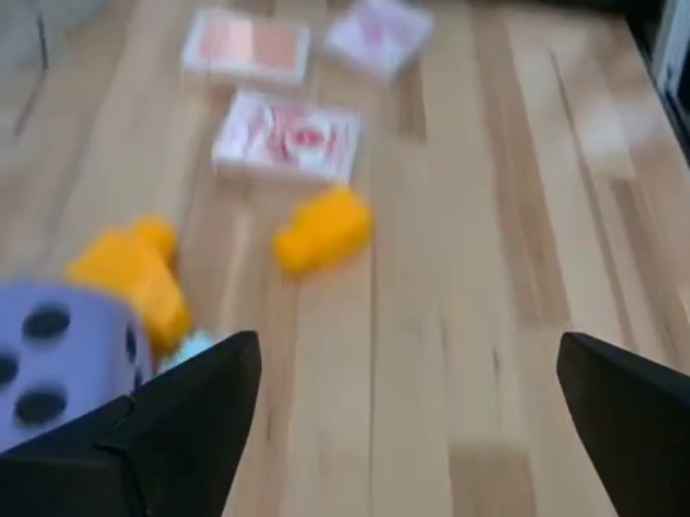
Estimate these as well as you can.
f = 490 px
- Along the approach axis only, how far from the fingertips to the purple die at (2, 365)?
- about 5.8 cm
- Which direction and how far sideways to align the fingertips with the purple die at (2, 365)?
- left 14.7 cm
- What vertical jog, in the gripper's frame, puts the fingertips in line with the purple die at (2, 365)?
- down 3.8 cm
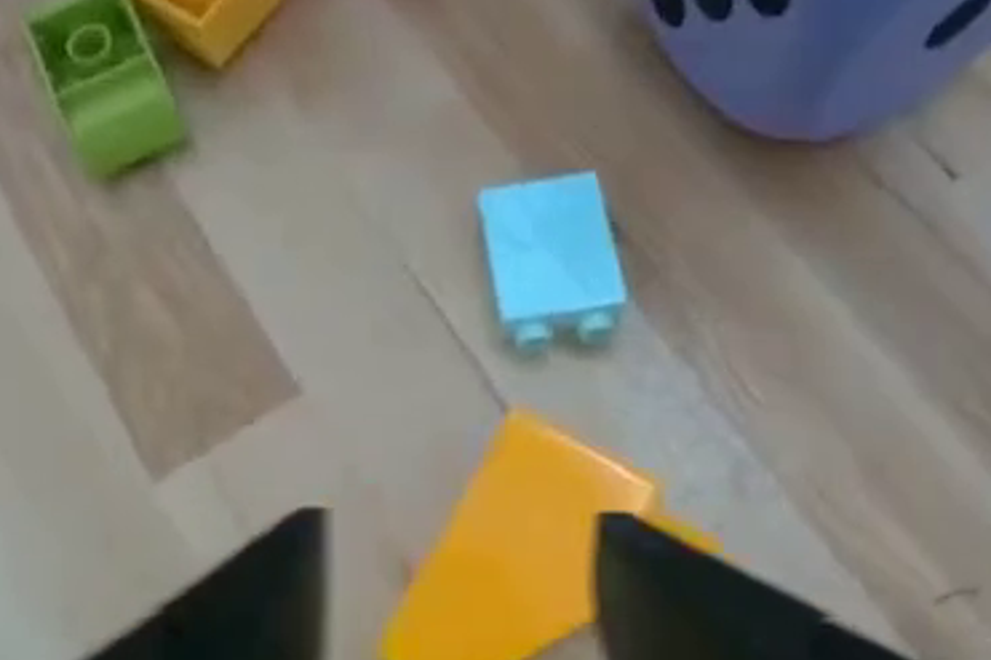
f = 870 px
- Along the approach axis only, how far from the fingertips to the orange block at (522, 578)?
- about 6.1 cm
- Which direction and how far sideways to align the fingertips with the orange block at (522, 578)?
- right 1.8 cm
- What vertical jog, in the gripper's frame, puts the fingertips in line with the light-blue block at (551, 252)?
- up 1.2 cm
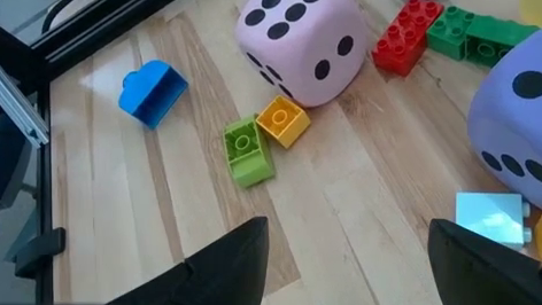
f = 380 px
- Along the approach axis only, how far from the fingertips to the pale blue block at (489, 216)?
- about 11.2 cm
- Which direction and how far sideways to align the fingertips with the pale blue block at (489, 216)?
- right 9.7 cm
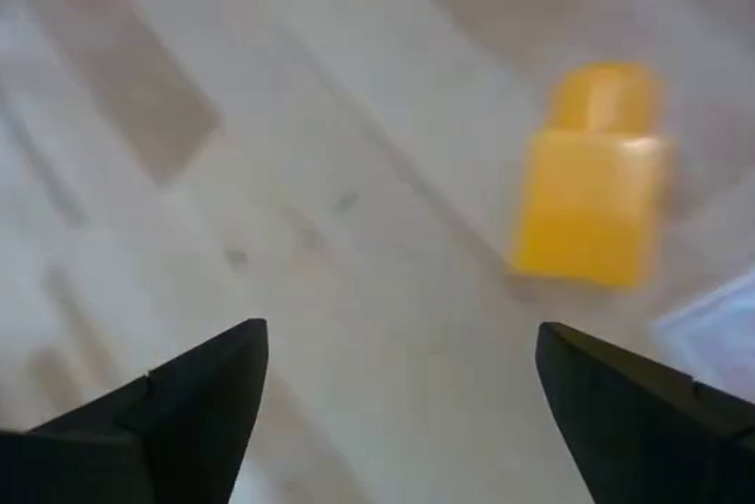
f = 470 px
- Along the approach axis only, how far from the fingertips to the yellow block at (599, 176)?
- about 1.9 cm
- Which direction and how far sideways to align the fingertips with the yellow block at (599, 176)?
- right 4.8 cm
